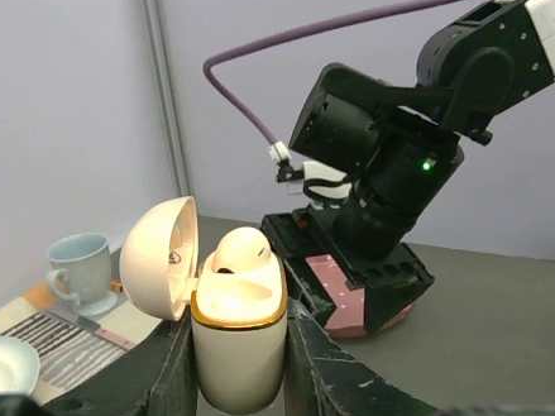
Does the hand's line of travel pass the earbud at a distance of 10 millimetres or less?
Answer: No.
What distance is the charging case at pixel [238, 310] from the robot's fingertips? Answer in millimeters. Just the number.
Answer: 40
